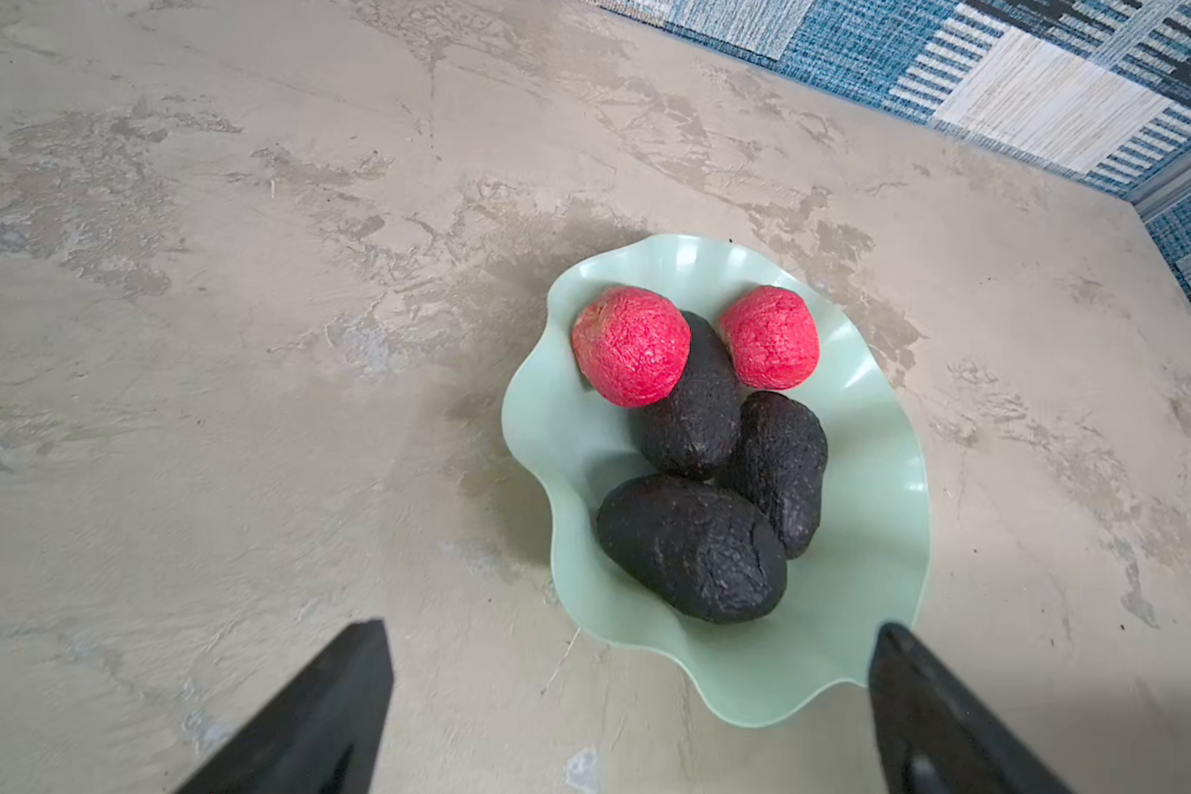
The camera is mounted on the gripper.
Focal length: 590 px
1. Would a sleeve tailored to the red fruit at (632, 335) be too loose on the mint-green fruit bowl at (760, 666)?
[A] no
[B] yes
[A]
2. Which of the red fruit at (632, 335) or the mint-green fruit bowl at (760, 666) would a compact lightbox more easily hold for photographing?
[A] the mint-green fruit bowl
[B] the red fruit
[B]
